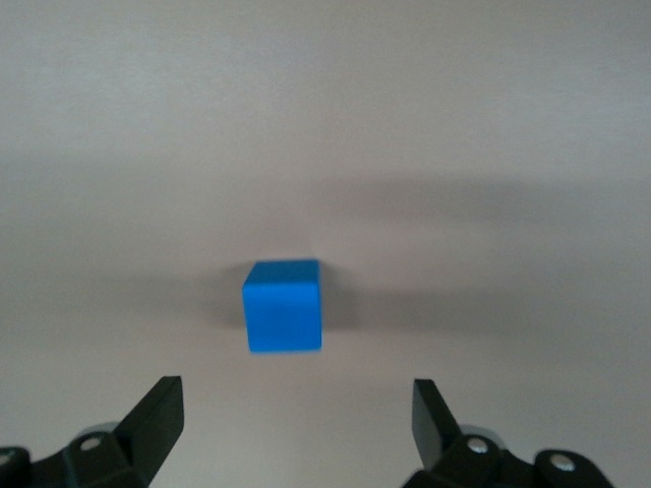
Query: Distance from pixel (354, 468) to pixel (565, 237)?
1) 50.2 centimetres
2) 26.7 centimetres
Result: 2
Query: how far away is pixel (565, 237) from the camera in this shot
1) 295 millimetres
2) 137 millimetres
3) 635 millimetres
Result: 1
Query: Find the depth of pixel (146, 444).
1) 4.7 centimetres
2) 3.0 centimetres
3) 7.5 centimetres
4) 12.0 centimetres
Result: 4
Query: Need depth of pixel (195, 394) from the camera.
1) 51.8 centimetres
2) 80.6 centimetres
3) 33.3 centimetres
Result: 3
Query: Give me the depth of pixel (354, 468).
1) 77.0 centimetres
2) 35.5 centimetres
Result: 2
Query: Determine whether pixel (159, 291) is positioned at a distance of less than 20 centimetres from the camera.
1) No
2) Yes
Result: 1
